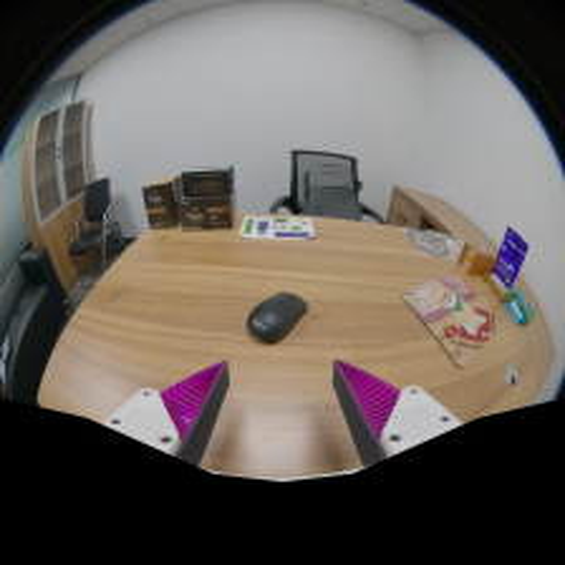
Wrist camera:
depth reading for the black mouse located at (276, 316): 12.3 in.
the black mouse located at (276, 316) width: 2.2 in.
